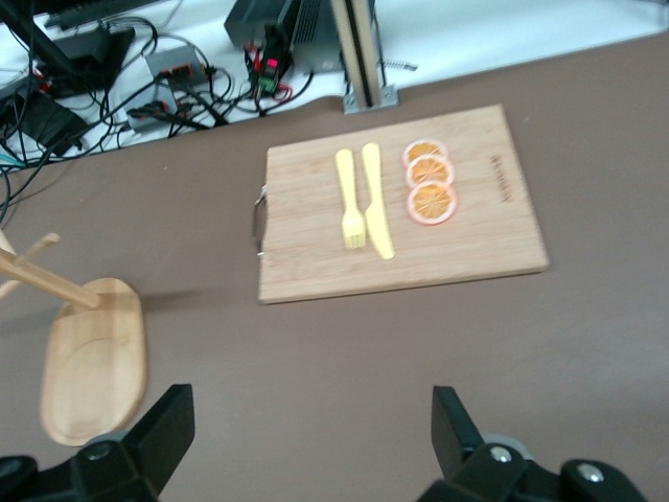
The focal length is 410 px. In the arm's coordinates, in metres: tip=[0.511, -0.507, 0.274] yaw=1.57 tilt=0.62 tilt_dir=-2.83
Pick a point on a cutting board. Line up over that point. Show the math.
Cutting board: at (461, 263)
Spot straight below the gripper: (390, 445)
Error right in the picture ≈ 0.096 m
Error up in the picture ≈ 0.181 m
Picture right, in the arm's axes = (cos(yaw), sin(yaw)) = (cos(1.57), sin(1.57)) = (0.001, 1.000)
Picture up, in the arm's axes = (-sin(yaw), cos(yaw)) = (-1.000, 0.001)
Move = error right × picture right + error up × picture up = 0.096 × (0.001, 1.000) + 0.181 × (-1.000, 0.001) = (-0.181, 0.096) m
Target = tip + move = (0.511, -0.507) + (-0.181, 0.096) = (0.330, -0.411) m
Distance to move = √((-0.181)² + 0.096²) = 0.205 m
Lined up to begin with (within 0.02 m)? 0.205 ≥ 0.02, so no
